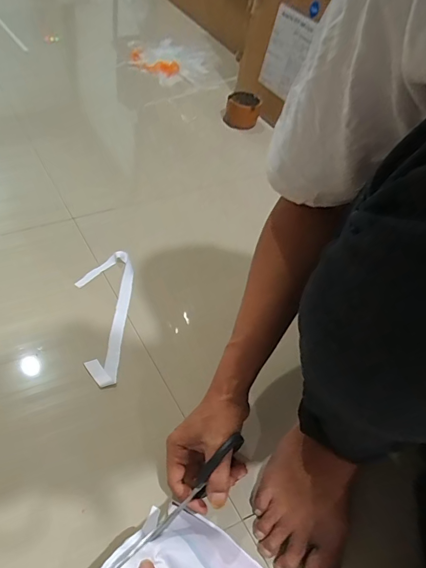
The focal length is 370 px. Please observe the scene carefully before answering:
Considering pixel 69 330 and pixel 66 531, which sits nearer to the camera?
pixel 66 531

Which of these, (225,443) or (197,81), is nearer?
(225,443)

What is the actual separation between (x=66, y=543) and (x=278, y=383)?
0.365m

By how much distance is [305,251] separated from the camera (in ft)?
1.467

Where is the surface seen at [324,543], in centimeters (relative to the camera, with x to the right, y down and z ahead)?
(12.4, 29.2, 39.6)

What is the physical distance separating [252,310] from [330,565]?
293 millimetres

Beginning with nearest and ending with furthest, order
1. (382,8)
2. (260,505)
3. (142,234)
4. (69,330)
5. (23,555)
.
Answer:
(382,8)
(23,555)
(260,505)
(69,330)
(142,234)

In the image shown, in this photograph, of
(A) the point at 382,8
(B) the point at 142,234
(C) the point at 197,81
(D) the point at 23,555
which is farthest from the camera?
(C) the point at 197,81

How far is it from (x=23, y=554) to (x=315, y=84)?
0.527 metres

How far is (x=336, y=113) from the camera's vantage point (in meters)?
0.348

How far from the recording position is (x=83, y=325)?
57.4cm

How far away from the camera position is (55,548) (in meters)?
0.341

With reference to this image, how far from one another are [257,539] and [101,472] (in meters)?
0.204

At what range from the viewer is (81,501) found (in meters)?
0.383

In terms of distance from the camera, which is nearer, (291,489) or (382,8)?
(382,8)

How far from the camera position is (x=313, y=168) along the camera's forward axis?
15.67 inches

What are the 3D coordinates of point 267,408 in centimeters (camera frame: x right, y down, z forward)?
(7.5, 18.7, 54.4)

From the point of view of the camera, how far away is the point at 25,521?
1.140 ft

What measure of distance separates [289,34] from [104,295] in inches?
28.64

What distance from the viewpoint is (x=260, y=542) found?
400 millimetres

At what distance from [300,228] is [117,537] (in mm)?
401

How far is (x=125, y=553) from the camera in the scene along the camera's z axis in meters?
0.324

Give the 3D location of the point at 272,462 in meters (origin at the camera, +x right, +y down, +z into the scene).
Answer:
(0.074, 0.232, 0.463)
